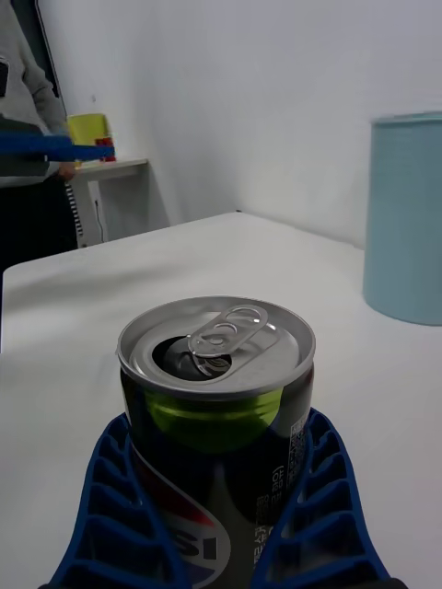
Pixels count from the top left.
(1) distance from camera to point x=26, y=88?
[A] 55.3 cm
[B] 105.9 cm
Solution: [B] 105.9 cm
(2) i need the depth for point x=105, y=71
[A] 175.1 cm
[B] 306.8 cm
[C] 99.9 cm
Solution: [A] 175.1 cm
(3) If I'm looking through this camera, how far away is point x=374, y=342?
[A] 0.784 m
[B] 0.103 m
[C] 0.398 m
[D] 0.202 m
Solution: [C] 0.398 m
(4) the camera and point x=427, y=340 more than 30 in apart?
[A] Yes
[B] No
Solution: [B] No
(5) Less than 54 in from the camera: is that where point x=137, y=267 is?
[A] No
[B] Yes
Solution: [B] Yes
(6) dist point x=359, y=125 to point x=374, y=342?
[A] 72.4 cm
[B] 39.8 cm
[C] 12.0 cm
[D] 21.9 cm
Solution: [B] 39.8 cm
